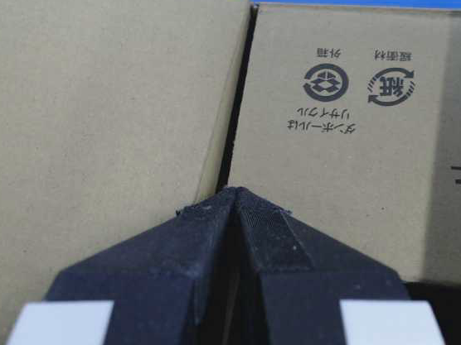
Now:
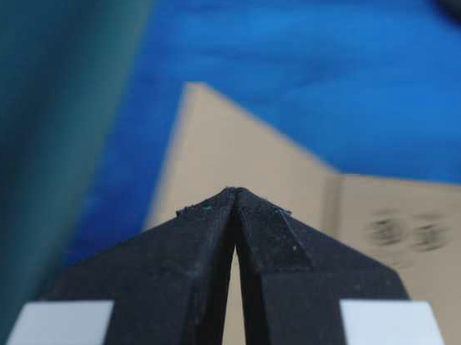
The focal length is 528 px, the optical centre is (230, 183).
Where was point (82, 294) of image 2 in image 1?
on the gripper
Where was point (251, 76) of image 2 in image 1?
out of view
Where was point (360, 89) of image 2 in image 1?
out of view
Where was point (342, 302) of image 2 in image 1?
on the gripper
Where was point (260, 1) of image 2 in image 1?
out of view
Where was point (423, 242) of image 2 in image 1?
[381, 93]
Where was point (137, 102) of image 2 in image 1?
out of view
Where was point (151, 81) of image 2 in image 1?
out of view
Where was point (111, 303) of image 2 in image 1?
on the gripper
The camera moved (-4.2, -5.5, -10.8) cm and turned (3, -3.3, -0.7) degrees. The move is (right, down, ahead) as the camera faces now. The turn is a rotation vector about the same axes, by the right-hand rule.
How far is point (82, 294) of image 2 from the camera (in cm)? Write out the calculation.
Match in image 1: it moves with the camera, so can't triangulate
Depth by eye ~ 7.4 cm
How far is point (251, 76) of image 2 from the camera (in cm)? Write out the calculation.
Match in image 1: out of view, so can't triangulate
Depth by eye ~ 48.2 cm
